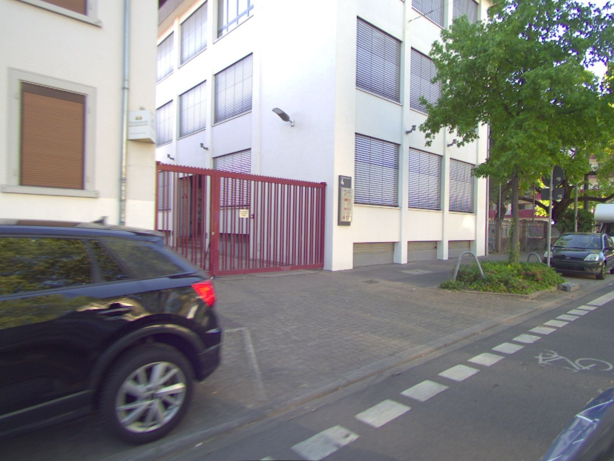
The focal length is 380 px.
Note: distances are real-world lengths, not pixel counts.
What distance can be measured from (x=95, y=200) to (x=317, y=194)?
659 centimetres

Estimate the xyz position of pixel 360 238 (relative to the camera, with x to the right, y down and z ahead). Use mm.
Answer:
(1769, 253, 12812)

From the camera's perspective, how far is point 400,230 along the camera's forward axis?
14334mm

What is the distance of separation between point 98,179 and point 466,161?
52.0ft

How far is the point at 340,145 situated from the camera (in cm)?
1190

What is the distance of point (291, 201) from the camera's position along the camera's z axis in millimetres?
13251

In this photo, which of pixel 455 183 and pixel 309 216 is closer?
pixel 309 216

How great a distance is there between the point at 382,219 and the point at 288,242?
13.8 feet

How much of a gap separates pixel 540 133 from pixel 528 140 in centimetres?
32

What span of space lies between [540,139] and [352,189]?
5086mm

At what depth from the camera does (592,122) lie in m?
9.74

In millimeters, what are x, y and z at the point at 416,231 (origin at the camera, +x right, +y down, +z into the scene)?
(4236, 32, 15083)

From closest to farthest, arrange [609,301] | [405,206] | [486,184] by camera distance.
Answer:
[609,301] → [405,206] → [486,184]

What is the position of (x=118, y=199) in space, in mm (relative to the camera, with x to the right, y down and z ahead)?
(-3820, -608, 7474)

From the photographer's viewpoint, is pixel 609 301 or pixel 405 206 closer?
pixel 609 301

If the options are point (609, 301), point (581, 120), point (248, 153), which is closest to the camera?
point (609, 301)

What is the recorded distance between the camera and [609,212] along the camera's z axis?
64.3 feet

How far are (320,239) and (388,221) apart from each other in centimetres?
303

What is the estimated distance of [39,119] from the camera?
21.5 ft

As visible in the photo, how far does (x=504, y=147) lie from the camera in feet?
37.9

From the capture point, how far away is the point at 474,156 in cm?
1839

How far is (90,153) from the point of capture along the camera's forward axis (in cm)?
711

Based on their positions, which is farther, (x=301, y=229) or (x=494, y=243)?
(x=494, y=243)
